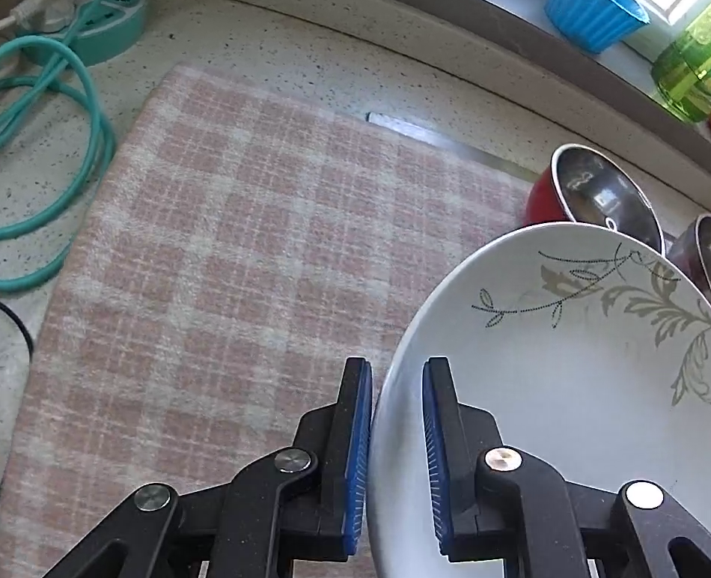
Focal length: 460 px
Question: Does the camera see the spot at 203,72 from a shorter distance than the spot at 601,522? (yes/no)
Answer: No.

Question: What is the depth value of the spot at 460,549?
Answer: Around 6.6 cm.

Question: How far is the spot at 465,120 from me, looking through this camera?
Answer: Around 39.0 cm.

